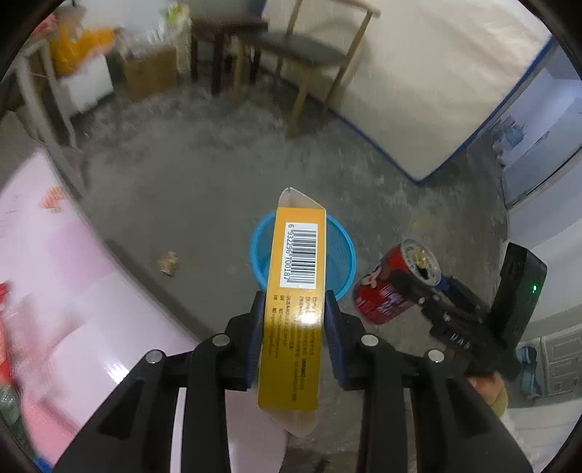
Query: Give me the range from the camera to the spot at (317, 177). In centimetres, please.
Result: The depth is 87.6 centimetres.
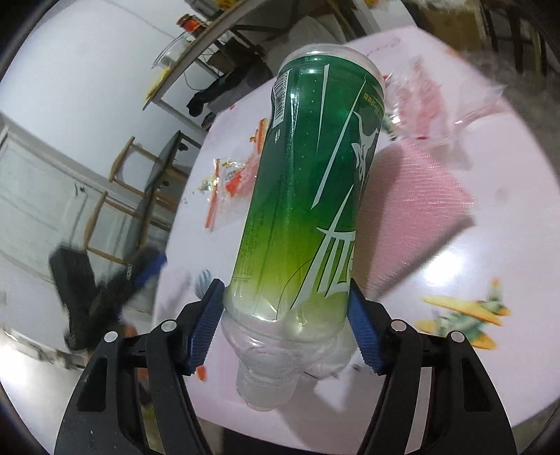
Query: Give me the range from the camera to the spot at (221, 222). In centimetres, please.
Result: The depth is 26.8 centimetres.
